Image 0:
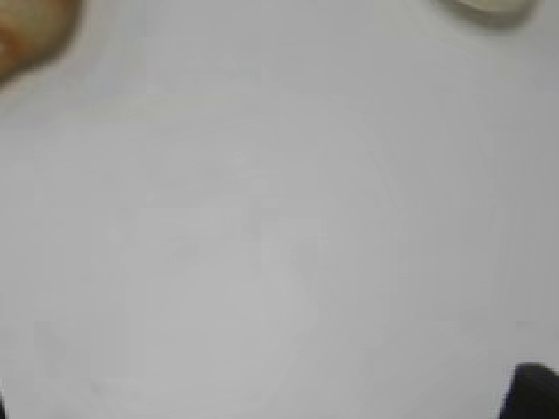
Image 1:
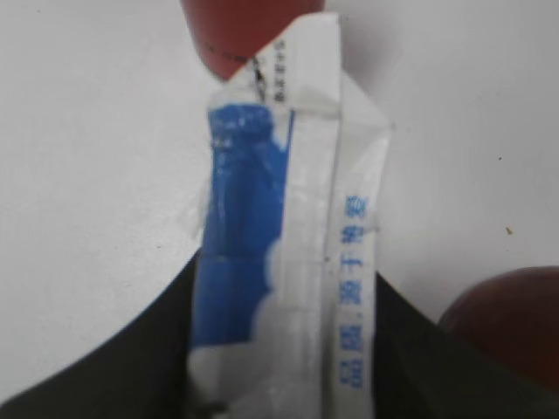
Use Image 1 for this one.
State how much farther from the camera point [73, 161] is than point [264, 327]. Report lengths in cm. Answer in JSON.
{"estimate_cm": 8.4}
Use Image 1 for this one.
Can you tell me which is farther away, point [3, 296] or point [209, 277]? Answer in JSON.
{"estimate": "point [3, 296]"}
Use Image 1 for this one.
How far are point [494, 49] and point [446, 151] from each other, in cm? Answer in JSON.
{"estimate_cm": 4.6}
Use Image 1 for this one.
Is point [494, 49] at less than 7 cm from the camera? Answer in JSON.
{"estimate": false}
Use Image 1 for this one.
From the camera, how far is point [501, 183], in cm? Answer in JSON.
{"estimate_cm": 15.3}
